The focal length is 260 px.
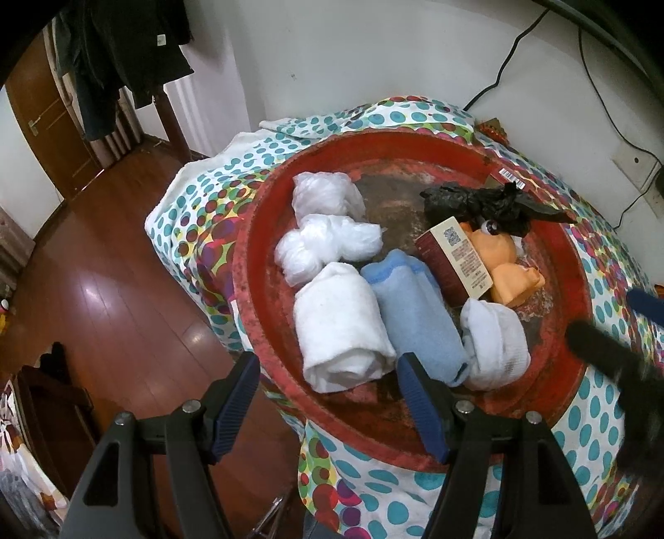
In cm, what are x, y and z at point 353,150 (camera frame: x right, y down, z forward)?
(2.8, -15.0, 25.3)

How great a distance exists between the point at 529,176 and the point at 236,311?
0.448m

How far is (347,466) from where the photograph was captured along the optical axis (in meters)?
0.158

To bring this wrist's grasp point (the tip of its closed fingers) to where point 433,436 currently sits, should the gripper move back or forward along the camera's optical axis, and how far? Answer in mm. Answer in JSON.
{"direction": "back", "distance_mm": 63}

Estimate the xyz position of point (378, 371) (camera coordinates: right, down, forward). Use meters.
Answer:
(0.029, 0.049, 0.138)

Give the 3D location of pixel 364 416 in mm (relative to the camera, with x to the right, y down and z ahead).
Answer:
(24, 83, 147)

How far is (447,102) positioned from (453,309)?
16.81 inches

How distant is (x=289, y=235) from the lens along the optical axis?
0.181m

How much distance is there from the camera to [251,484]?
0.555m

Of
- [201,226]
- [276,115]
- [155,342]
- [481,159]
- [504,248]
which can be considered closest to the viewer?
[504,248]

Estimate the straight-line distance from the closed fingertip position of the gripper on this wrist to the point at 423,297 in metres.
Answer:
0.068

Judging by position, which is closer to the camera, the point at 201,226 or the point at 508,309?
the point at 508,309

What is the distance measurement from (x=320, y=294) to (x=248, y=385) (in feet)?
0.207

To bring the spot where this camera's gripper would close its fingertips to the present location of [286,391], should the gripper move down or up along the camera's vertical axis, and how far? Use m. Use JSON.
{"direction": "down", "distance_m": 0.019}

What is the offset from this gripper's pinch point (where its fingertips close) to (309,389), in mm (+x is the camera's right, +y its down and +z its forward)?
(-10, 23, 3)

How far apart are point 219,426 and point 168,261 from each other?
1.475 ft

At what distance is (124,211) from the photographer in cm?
113.4

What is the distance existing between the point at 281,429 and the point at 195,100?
1355 mm

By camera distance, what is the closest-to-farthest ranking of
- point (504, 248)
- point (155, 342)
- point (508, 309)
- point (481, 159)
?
point (508, 309)
point (504, 248)
point (481, 159)
point (155, 342)

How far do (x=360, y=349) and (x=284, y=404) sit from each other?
0.206m

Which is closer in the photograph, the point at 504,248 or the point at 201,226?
the point at 504,248

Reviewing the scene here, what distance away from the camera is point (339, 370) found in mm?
119

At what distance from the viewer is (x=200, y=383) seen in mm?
699

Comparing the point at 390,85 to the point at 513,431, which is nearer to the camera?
the point at 513,431

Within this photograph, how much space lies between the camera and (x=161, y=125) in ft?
4.126

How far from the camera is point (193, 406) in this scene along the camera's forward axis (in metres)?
0.069

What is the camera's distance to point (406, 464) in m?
0.101
